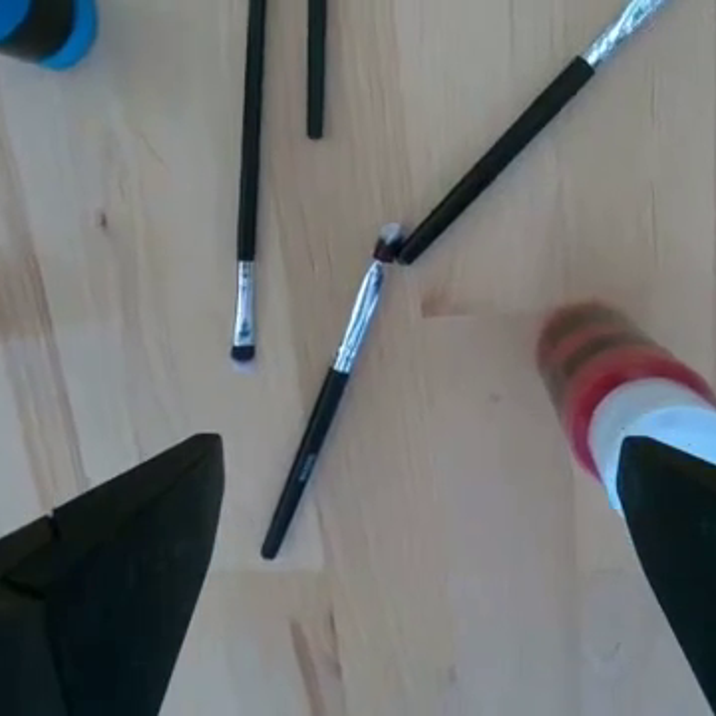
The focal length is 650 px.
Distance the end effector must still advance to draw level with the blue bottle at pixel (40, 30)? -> Roughly 11.9cm ahead of the tips.
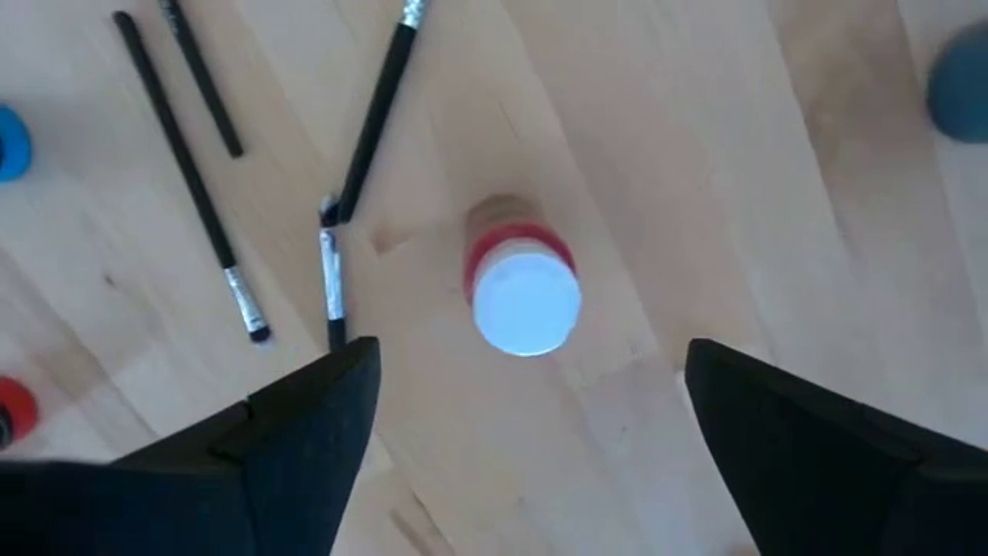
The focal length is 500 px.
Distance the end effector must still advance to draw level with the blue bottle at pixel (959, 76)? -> Roughly 11.5cm ahead of the tips.
